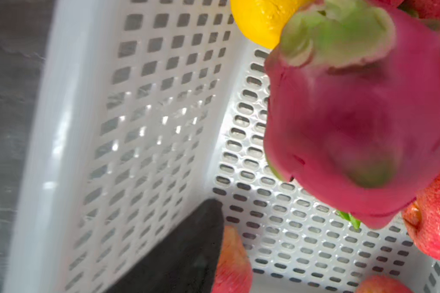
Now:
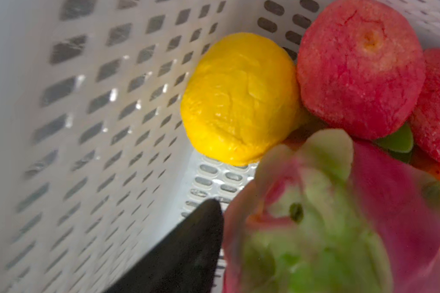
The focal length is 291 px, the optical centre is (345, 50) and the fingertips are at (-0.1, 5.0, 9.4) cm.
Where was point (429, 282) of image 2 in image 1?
[428, 54]
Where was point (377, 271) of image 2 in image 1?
[382, 24]
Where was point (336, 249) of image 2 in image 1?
[351, 11]
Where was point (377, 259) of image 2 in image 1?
[382, 18]
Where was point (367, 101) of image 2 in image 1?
out of view
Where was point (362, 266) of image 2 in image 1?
[370, 18]
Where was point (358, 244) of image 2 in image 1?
[367, 12]
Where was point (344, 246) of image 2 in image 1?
[356, 13]
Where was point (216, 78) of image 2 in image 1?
out of view
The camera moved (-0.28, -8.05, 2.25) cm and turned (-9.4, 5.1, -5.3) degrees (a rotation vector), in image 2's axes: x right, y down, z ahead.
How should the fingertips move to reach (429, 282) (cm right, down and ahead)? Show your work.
Same point in image 1: (428, 54)
Lens distortion: small
Corrected for the turn = (428, 54) rotated by (9.4, -5.1, 5.3) degrees = (403, 13)
Parallax in y = 13 - 282 = -269 px
Pixels from centre = 13 - 50 = -37 px
Depth = (focal length * move down - pixels from centre * move ahead) / parallax = (291 * (-8.05) - (-37) * 2.25) / (-269) = (-2342.55 - (-83.25)) / (-269) = -2259.3 / (-269) = 8.4 cm
Right of the camera ~ 2.4 cm
Down from the camera ~ 6.3 cm
Offset = (right, down, depth) - fingertips = (2.4, 6.3, 8.4) - (-0.1, 5.0, 9.4) = (2.5, 1.3, -1.0) cm
Would closing now pinch that exact spot? maybe
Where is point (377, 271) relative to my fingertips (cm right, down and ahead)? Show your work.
Same point in image 1: (382, 24)
Lens distortion: small
Corrected for the turn = (382, 24) rotated by (9.4, -5.1, 5.3) degrees = (361, -22)
Parallax in y = -22 - 271 = -293 px
Pixels from centre = -22 - 50 = -72 px
Depth = (focal length * move down - pixels from centre * move ahead) / parallax = (291 * (-8.05) - (-72) * 2.25) / (-293) = (-2342.55 - (-162)) / (-293) = -2180.55 / (-293) = 7.4 cm
Right of the camera ~ 0.8 cm
Down from the camera ~ 5.3 cm
Offset = (right, down, depth) - fingertips = (0.8, 5.3, 7.4) - (-0.1, 5.0, 9.4) = (0.9, 0.3, -2.0) cm
Would closing now pinch that exact spot? yes
